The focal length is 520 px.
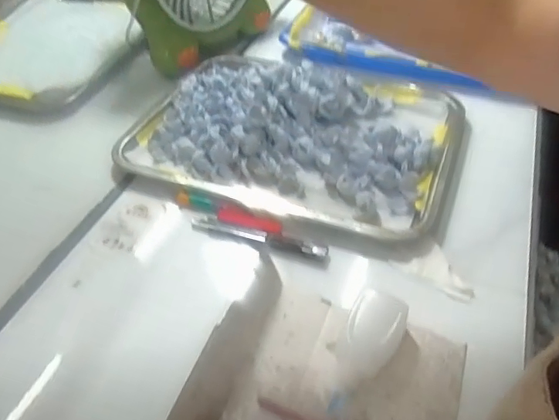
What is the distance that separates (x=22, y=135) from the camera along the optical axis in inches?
24.78

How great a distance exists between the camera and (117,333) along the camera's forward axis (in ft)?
1.437

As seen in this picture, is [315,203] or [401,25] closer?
[401,25]

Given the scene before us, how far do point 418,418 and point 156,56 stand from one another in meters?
0.535

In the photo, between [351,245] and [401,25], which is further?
[351,245]

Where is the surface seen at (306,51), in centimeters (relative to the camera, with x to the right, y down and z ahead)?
(3.8, -21.8, 71.8)

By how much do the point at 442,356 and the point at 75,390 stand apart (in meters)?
0.285

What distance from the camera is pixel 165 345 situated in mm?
430

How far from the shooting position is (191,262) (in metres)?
0.482

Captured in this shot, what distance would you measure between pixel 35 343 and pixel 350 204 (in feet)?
1.004

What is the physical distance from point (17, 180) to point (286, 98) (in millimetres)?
315

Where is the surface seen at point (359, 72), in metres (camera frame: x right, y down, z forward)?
(0.111, -0.191, 0.725)

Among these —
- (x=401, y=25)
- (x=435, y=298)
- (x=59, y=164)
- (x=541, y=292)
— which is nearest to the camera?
(x=401, y=25)

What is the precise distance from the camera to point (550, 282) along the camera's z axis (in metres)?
0.861

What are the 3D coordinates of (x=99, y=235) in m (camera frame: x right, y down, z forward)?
(-0.173, 0.025, 0.502)

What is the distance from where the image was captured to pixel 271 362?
396 mm

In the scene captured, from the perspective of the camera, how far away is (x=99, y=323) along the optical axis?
44.1 centimetres

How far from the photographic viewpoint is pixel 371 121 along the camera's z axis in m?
0.631

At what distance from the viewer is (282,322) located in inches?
16.71

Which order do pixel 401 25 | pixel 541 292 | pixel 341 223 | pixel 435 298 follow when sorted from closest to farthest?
1. pixel 401 25
2. pixel 435 298
3. pixel 341 223
4. pixel 541 292

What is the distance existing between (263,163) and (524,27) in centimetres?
28.7

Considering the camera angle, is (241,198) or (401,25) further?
(241,198)

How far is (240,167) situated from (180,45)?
23.5 centimetres
